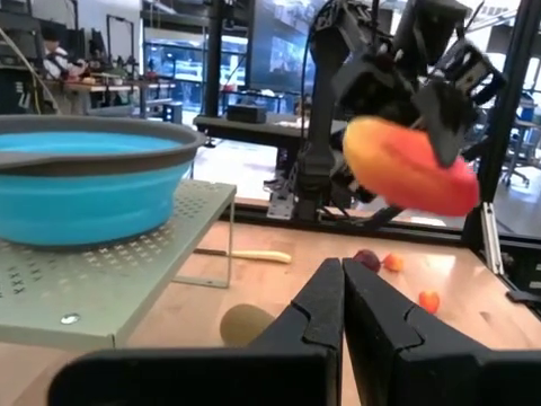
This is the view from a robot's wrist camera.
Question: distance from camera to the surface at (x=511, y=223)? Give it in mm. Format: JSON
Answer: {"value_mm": 2958}

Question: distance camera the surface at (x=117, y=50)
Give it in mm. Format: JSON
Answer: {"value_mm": 4925}

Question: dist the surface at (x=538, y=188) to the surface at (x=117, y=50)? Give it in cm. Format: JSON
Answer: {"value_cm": 565}

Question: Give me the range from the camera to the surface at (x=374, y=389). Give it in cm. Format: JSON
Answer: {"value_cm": 7}

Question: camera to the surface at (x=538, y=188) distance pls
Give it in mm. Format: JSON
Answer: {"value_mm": 4223}

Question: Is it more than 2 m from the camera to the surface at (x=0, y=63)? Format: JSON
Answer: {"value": true}

